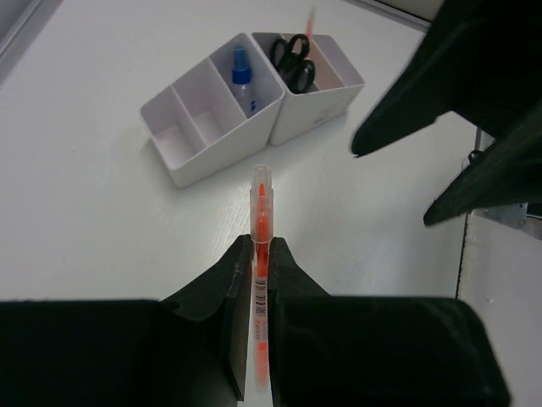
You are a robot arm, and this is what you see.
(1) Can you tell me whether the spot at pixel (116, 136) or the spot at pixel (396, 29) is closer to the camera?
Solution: the spot at pixel (116, 136)
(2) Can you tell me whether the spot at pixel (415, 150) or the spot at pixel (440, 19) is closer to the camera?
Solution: the spot at pixel (440, 19)
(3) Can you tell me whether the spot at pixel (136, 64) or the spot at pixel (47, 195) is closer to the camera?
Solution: the spot at pixel (47, 195)
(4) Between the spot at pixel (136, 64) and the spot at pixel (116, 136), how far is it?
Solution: 12.1 cm
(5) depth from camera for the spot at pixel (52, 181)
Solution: 42.3 cm
